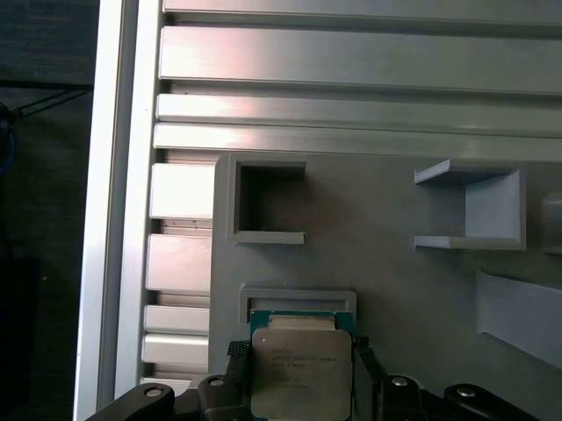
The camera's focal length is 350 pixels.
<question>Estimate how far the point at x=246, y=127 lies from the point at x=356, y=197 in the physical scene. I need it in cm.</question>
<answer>7cm.</answer>
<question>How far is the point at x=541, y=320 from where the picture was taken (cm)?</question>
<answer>14cm.</answer>
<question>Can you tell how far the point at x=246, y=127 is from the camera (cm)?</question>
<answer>20cm.</answer>
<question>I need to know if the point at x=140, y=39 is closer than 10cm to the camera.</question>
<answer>No.</answer>
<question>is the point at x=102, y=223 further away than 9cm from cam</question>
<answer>Yes.</answer>
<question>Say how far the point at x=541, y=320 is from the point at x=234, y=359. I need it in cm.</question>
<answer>12cm.</answer>
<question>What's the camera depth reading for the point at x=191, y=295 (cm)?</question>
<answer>19cm.</answer>
